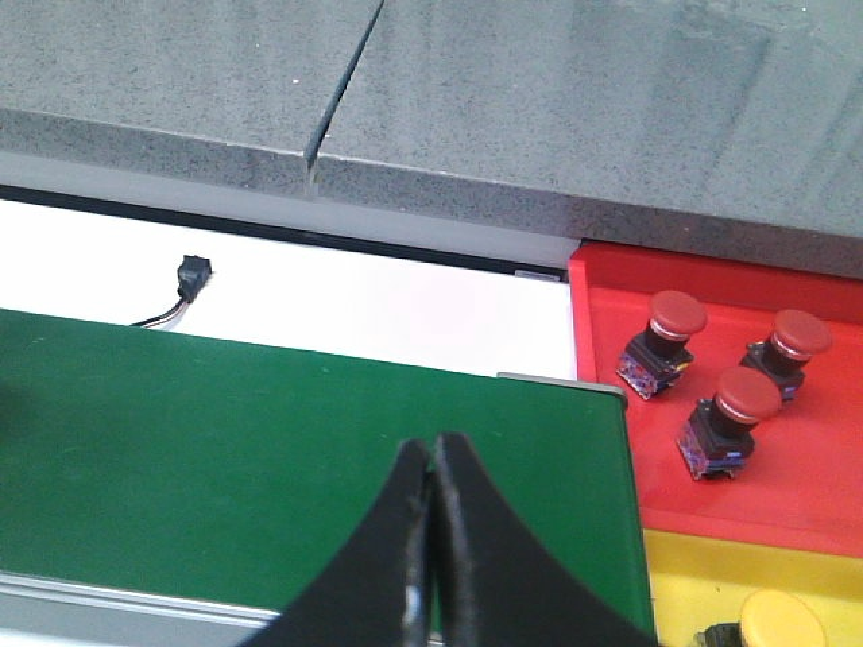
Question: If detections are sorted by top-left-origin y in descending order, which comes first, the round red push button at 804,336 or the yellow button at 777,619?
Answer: the yellow button

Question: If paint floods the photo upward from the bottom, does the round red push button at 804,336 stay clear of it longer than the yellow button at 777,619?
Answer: yes

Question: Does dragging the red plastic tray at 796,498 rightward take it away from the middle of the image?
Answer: yes

